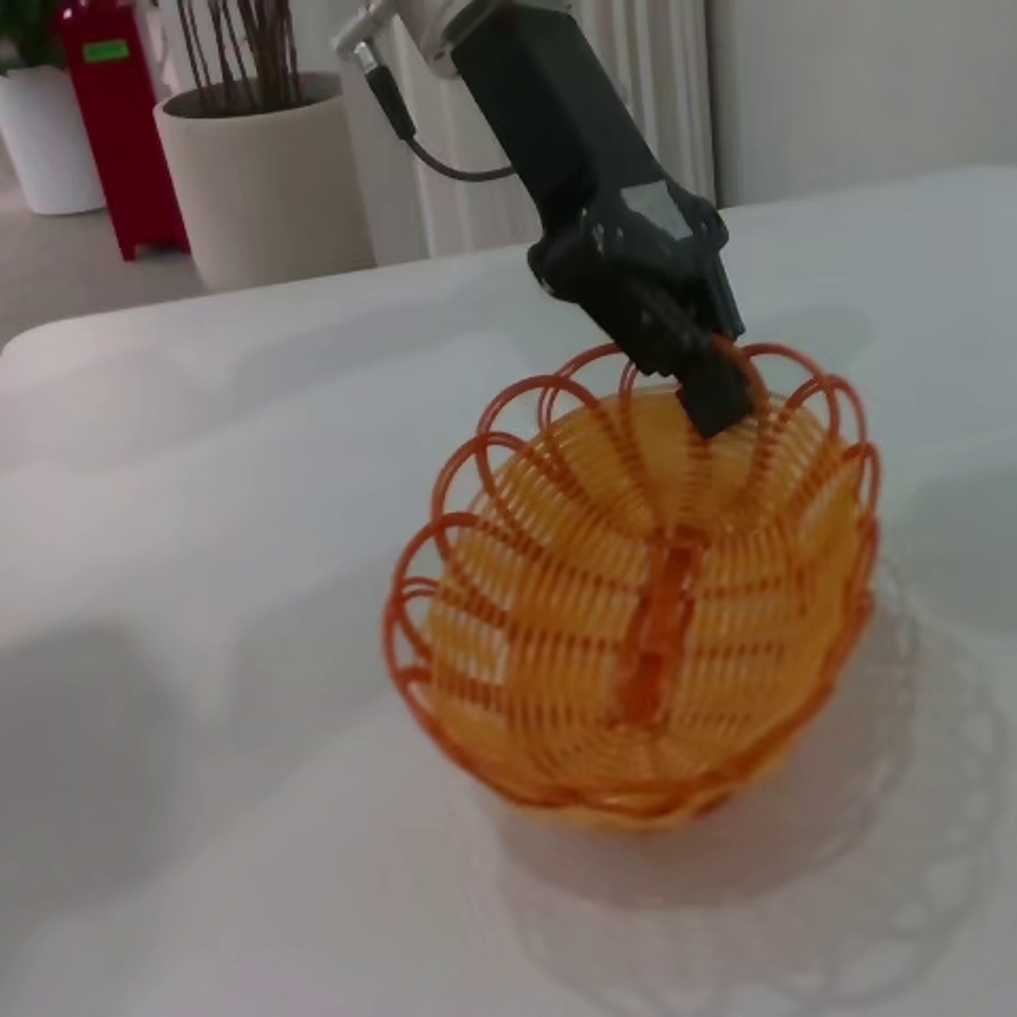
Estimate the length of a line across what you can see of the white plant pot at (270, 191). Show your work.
Actual size ≈ 26.4 cm
Opposite edges: (179, 199), (351, 165)
Apparent size = sqrt((351 - 179)^2 + (199 - 165)^2) = 175 px
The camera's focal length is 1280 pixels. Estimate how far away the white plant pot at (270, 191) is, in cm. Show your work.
Distance from the camera = focal length * actual size / apparent size = 1280 * 26.4 / 175 = 193.1 cm
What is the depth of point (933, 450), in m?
0.493
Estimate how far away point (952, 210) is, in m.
0.736
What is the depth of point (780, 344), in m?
0.593
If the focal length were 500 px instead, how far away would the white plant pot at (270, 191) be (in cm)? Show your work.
Distance from the camera = focal length * actual size / apparent size = 500 * 26.4 / 175 = 75.4 cm
